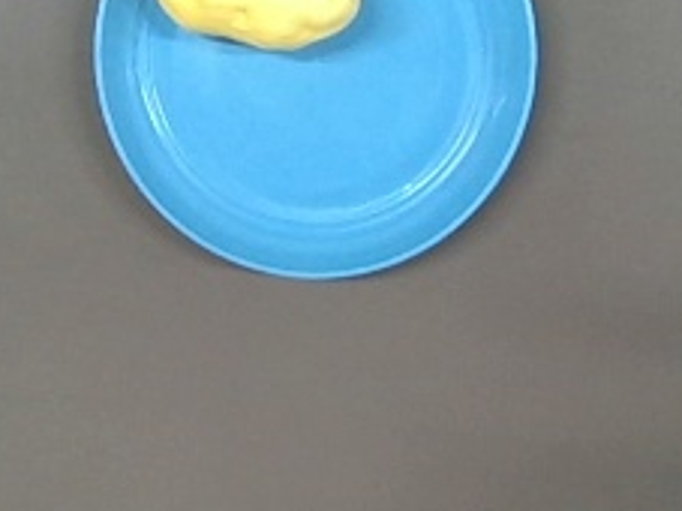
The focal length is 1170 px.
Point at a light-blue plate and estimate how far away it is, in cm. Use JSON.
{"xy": [331, 157], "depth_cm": 55.4}
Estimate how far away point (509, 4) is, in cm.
52.7
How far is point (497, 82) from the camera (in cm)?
53.9
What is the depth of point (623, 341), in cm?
57.5
